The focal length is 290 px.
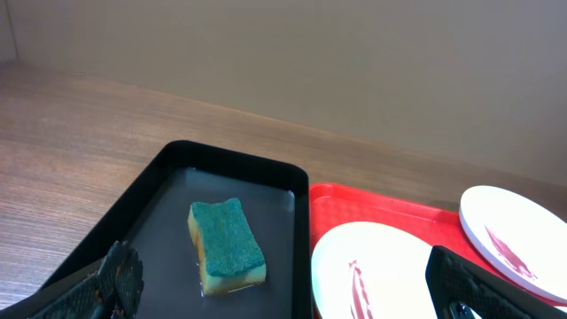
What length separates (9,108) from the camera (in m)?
0.421

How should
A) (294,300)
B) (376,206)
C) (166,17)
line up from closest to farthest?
(294,300) < (376,206) < (166,17)

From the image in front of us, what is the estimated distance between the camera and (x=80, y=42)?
555 millimetres

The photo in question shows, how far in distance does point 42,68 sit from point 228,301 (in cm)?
61.4

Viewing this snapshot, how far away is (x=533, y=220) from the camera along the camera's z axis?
429mm

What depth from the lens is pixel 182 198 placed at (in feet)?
1.105

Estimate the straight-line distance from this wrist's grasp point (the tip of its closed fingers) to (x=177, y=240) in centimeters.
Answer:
22.3

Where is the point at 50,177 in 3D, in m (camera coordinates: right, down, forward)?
(-0.266, 0.020, 0.323)

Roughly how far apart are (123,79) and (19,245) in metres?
0.431

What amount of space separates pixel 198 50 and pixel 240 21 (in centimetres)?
10.1

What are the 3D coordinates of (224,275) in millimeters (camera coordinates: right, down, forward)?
(-50, 95, 237)

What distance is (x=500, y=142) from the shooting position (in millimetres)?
627

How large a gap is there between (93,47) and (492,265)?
0.755 m

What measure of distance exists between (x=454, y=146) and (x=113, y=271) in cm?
70.5

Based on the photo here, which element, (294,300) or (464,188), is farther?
(464,188)

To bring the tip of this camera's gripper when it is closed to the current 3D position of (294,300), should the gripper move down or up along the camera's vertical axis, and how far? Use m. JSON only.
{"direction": "down", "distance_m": 0.092}

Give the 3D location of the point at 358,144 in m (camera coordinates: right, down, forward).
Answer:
(0.152, -0.031, 0.594)

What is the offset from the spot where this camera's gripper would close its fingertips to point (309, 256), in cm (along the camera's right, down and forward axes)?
(2.5, 5.8, 17.7)

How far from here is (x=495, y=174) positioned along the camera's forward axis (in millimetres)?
636

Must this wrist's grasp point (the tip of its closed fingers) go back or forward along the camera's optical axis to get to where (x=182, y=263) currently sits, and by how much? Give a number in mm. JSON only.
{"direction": "forward", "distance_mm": 169}

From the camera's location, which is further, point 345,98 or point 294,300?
point 345,98

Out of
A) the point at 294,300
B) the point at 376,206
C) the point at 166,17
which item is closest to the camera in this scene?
the point at 294,300

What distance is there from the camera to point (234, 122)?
0.553 meters

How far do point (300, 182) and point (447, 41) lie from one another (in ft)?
1.317

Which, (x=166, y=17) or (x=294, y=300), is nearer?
(x=294, y=300)

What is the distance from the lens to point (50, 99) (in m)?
0.470

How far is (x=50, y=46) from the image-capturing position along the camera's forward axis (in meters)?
0.561
